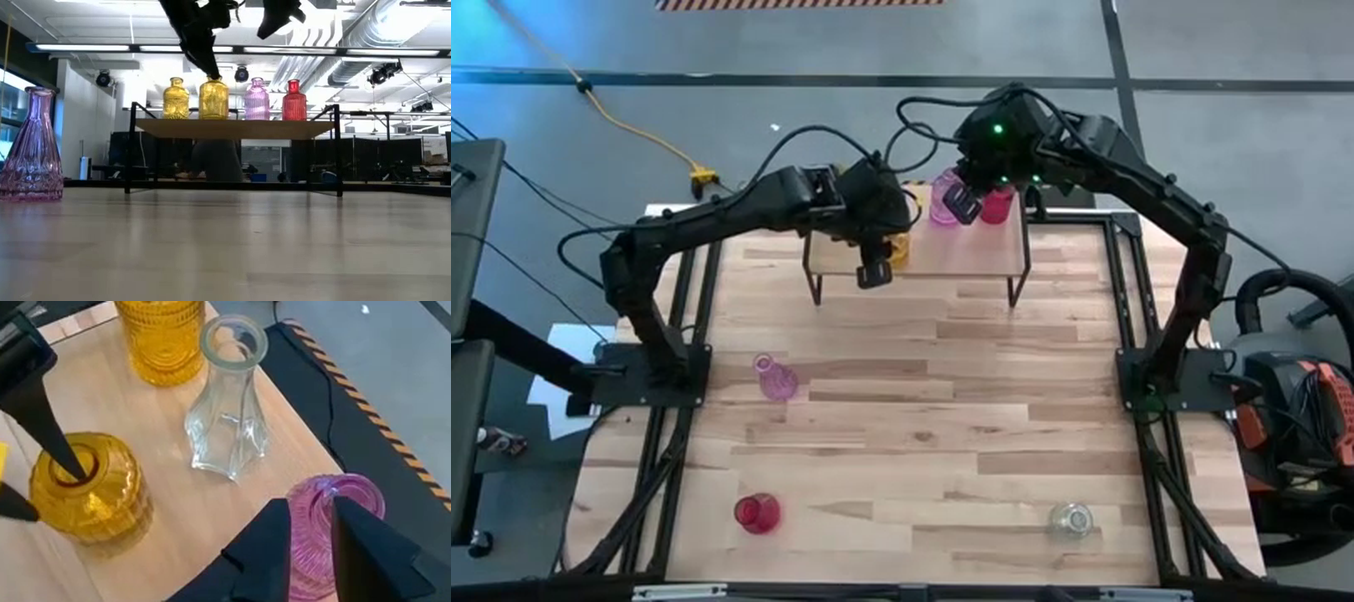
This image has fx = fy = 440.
Is the pink vase at (319, 533) located on the left relative to the gripper in this image?
no
Looking down the gripper's axis, how far ahead of the tips is the pink vase at (319, 533)? Answer in inches. Just the number.
3.6
